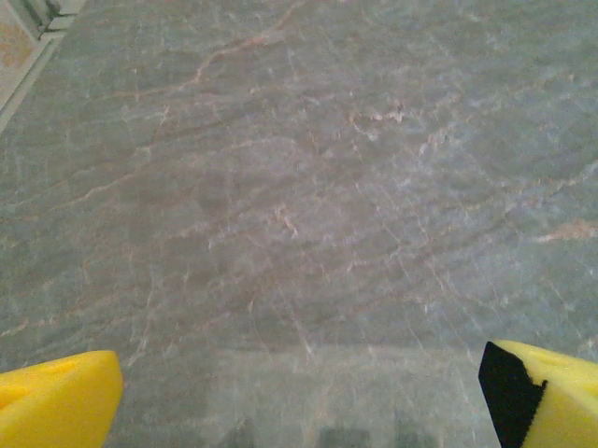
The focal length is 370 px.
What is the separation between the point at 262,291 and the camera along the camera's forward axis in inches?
7.47

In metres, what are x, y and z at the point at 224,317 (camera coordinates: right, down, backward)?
(-0.035, 0.047, -0.184)

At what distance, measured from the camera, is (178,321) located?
185mm

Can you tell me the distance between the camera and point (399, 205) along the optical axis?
0.690ft

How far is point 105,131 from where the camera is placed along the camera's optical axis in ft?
0.882

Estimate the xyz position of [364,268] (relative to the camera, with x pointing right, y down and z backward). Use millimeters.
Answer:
(37, 23, -192)

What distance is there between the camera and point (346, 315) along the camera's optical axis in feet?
0.588

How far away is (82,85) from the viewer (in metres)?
0.302

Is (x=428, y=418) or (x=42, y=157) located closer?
(x=428, y=418)

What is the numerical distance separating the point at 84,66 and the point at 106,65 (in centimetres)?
2.0

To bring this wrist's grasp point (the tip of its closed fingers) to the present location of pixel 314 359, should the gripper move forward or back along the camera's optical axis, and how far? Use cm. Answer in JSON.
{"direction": "forward", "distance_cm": 7.6}

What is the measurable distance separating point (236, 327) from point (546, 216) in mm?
175

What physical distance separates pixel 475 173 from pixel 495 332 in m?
0.096

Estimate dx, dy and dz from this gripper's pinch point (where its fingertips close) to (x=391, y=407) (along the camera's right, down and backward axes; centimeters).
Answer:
(4.0, 4.3, -6.3)

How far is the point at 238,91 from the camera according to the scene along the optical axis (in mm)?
279

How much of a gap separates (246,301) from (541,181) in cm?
18.1

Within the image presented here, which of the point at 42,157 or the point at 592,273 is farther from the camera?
the point at 42,157

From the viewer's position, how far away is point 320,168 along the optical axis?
230mm

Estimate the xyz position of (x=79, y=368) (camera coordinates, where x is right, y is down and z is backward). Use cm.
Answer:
(-4.8, 3.2, -8.1)

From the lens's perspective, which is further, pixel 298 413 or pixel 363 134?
pixel 363 134

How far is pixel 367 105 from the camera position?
0.846 feet

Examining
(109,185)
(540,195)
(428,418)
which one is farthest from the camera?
(109,185)

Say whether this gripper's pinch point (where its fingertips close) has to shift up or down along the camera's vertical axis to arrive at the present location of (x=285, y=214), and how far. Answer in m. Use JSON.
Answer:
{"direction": "up", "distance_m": 0.041}

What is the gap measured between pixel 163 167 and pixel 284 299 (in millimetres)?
125

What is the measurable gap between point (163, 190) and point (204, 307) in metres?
0.086

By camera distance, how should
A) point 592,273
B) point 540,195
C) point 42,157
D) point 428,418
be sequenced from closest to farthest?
point 428,418, point 592,273, point 540,195, point 42,157

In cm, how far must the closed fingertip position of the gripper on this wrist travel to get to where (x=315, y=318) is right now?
8.7
